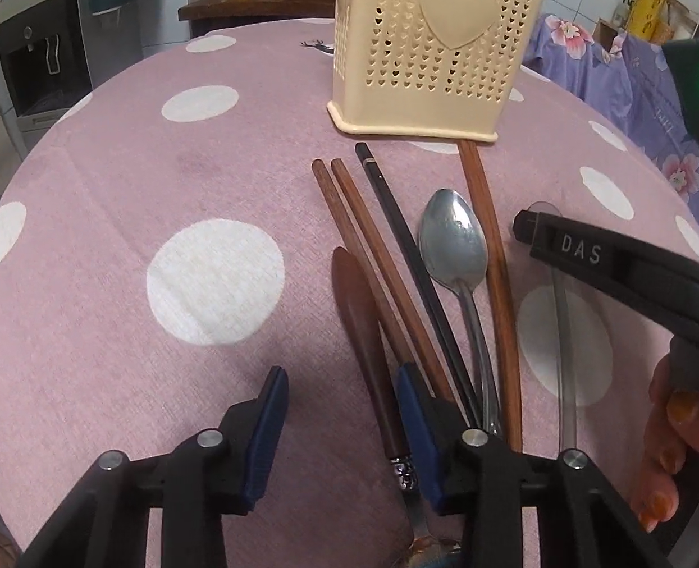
Q1. Which is the more distant of point (497, 224) and point (261, 48)?
A1. point (261, 48)

Q2. Which is the more distant of point (506, 183) and point (86, 403)?
A2. point (506, 183)

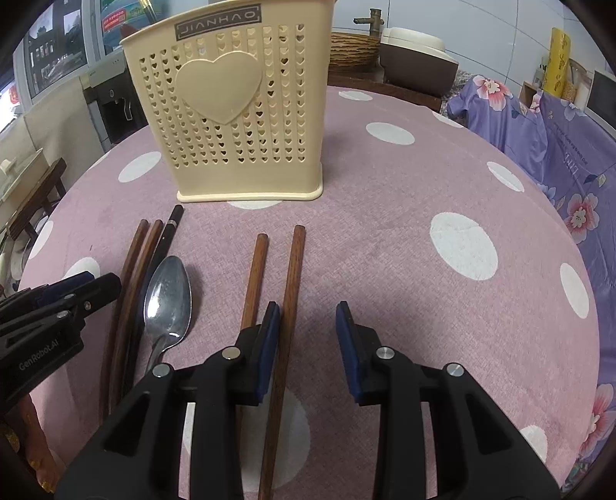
Q3. Which is the more distant of point (156, 215) and point (494, 149)?
A3. point (494, 149)

Q4. Which is the more distant of point (353, 144) and point (308, 374)?
A4. point (353, 144)

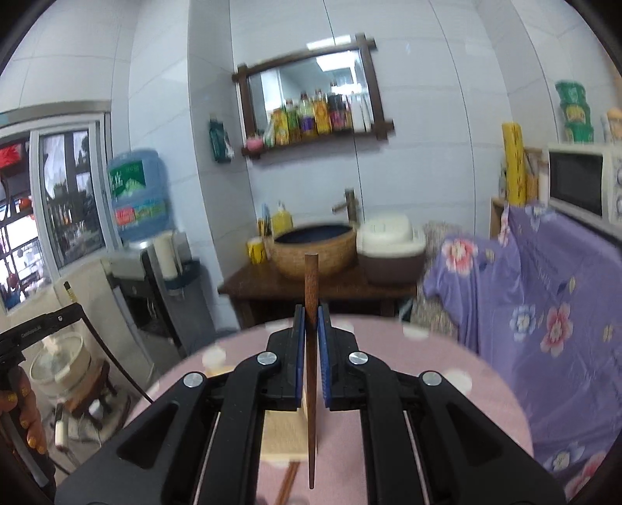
Q5. Which is the more distant of point (248, 409) and point (446, 204)?
A5. point (446, 204)

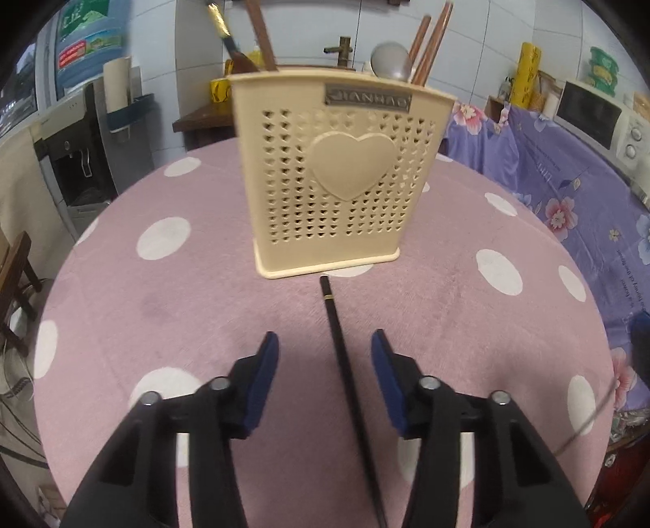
Q6. Which is the more distant of point (395, 102) and point (383, 385)?
A6. point (395, 102)

